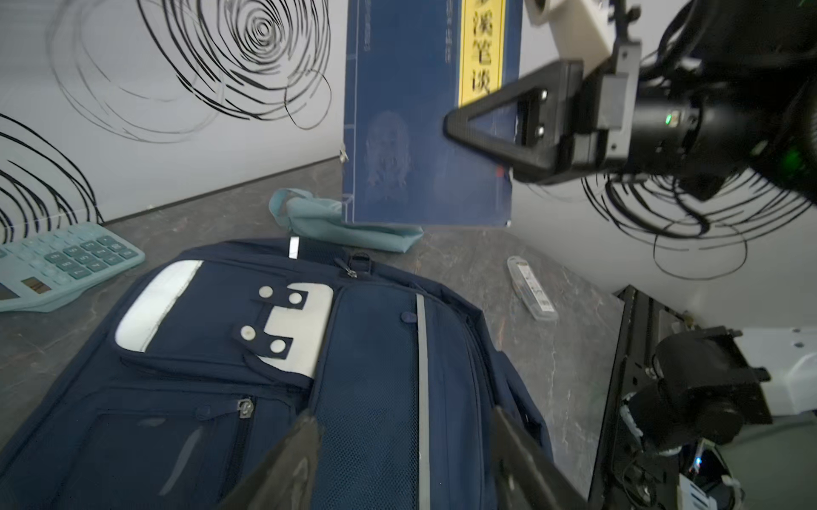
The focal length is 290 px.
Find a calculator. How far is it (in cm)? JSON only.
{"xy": [69, 262], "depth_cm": 35.7}
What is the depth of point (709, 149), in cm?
18.3
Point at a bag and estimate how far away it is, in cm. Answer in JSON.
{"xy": [313, 216], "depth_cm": 46.6}
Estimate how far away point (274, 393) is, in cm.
26.4
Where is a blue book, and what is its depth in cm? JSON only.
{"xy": [432, 54], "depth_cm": 20.8}
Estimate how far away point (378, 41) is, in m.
0.21
